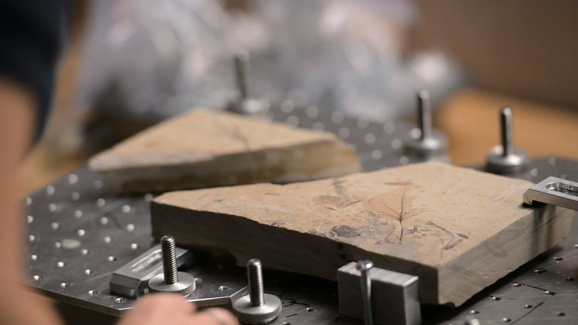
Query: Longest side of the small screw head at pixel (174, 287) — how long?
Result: approximately 2 cm
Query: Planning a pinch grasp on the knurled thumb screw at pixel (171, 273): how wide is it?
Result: approximately 2 cm
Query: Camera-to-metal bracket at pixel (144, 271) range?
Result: approximately 64 cm
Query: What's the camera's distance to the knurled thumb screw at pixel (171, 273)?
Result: approximately 62 cm
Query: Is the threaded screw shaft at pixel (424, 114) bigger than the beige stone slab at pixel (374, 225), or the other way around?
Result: the beige stone slab
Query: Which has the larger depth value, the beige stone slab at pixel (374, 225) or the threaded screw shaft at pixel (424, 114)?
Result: the threaded screw shaft
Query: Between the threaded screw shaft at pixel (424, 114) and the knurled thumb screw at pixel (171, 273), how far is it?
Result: approximately 22 cm
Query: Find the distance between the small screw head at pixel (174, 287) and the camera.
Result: approximately 62 cm
